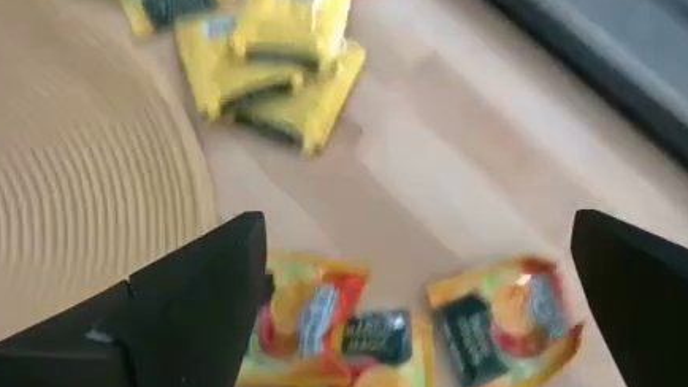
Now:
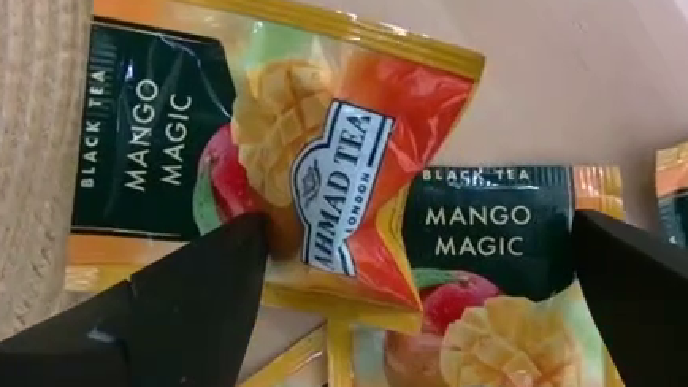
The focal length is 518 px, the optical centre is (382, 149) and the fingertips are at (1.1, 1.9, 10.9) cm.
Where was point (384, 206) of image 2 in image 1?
[335, 327]
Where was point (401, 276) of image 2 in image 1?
[340, 358]
